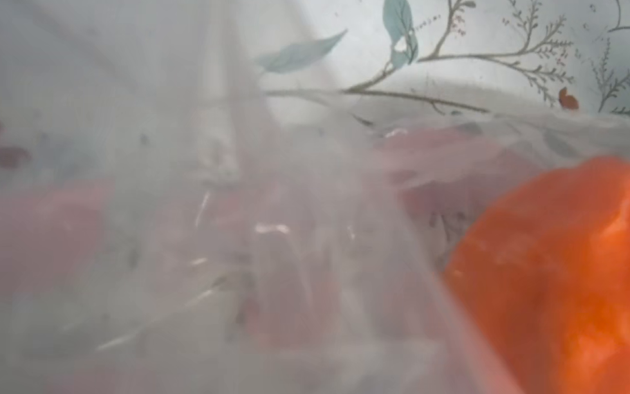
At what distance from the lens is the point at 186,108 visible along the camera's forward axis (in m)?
0.107

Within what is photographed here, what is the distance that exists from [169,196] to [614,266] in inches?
3.57

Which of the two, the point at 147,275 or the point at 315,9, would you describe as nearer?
the point at 147,275

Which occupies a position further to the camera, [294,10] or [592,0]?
[592,0]

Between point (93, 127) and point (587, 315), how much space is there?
0.102 metres

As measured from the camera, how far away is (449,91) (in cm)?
13.4

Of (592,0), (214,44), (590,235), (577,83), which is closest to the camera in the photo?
(590,235)

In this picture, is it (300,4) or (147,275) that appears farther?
(300,4)

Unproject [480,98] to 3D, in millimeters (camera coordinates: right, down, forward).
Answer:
(54, -30, 137)

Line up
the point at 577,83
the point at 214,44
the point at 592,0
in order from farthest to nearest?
1. the point at 592,0
2. the point at 577,83
3. the point at 214,44

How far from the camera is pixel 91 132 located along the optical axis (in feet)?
0.327

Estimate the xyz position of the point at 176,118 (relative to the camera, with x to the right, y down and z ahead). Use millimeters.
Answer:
(-28, -15, 106)

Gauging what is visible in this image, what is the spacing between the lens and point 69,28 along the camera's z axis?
0.106m

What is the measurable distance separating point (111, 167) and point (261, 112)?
3.3cm

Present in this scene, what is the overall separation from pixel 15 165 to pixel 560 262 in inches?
4.05

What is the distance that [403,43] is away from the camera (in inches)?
5.26

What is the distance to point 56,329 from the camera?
87mm

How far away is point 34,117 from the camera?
0.098 metres

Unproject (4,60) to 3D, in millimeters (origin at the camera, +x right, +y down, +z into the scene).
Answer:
(-54, -23, 100)

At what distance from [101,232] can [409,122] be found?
0.078 meters

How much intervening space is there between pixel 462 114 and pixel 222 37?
0.224ft

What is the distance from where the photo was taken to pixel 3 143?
95mm

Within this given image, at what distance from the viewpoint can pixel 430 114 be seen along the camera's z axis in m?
0.128
